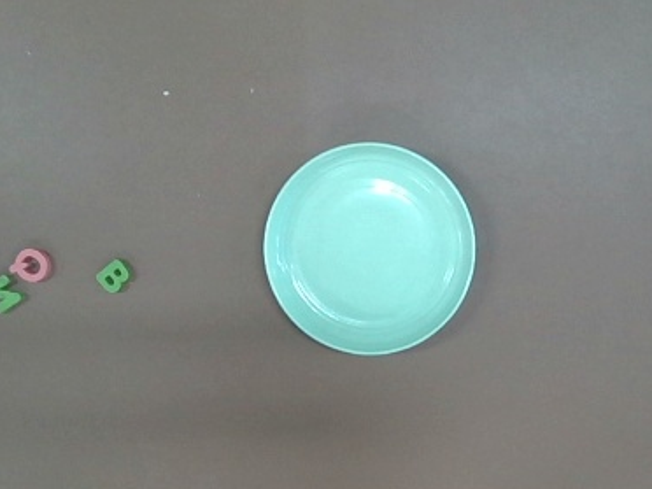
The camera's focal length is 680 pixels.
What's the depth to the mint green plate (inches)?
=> 25.7 inches from the camera.
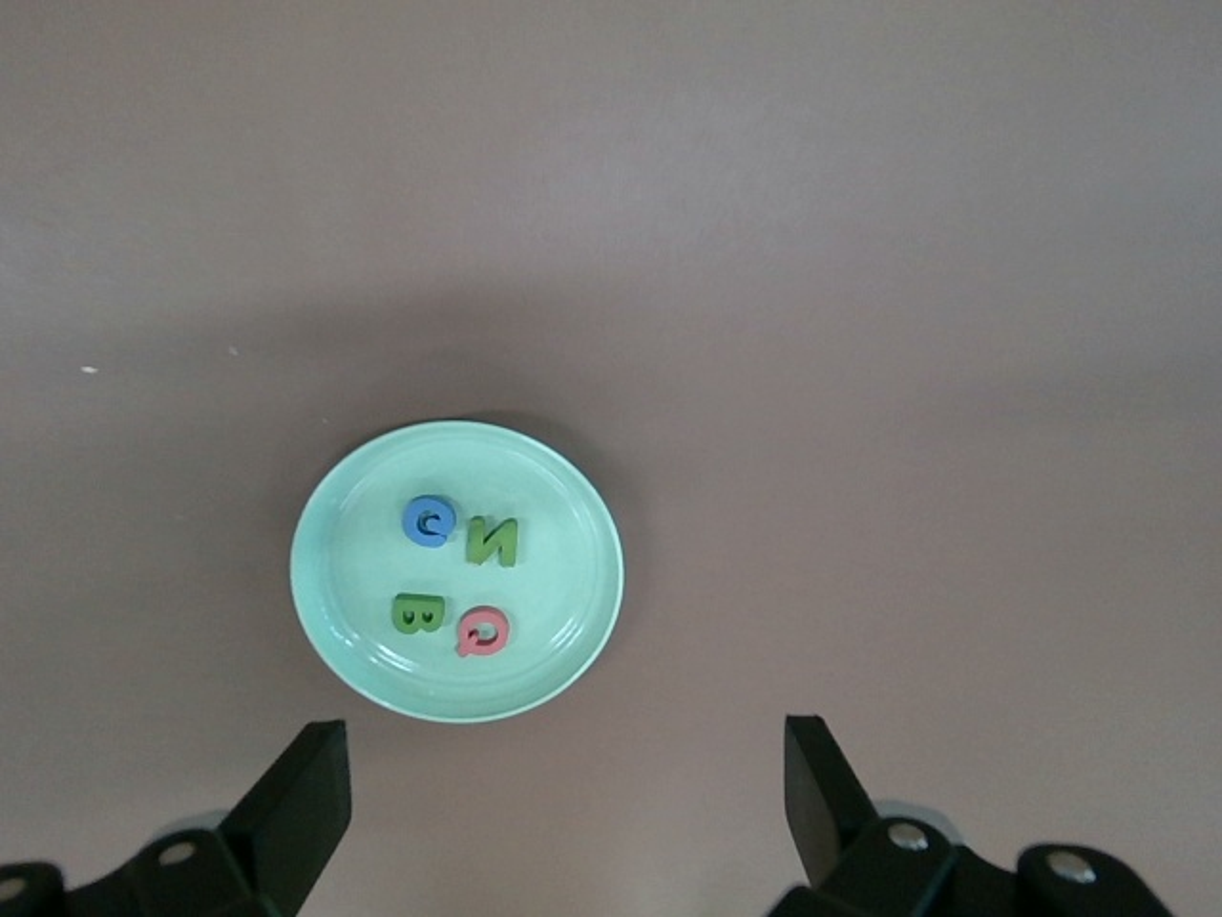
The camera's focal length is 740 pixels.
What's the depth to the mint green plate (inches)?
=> 18.8 inches from the camera.
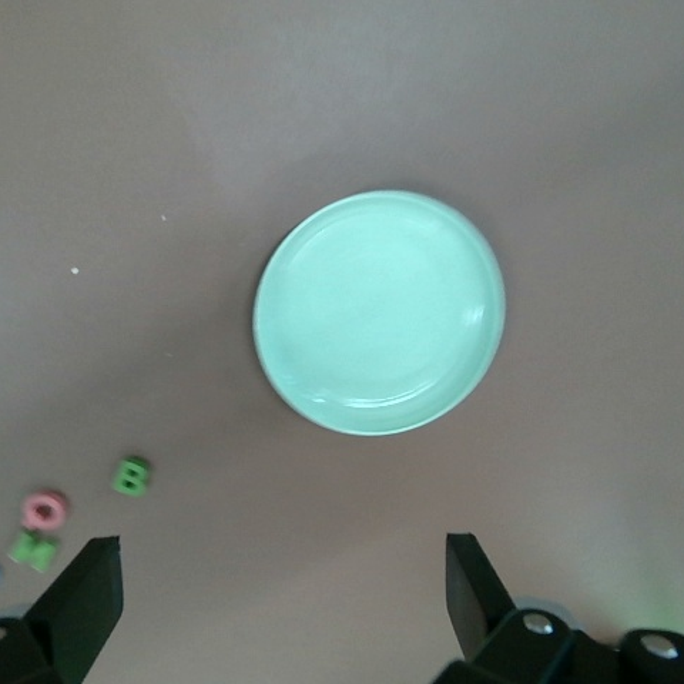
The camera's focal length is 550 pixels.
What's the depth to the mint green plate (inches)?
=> 17.9 inches from the camera.
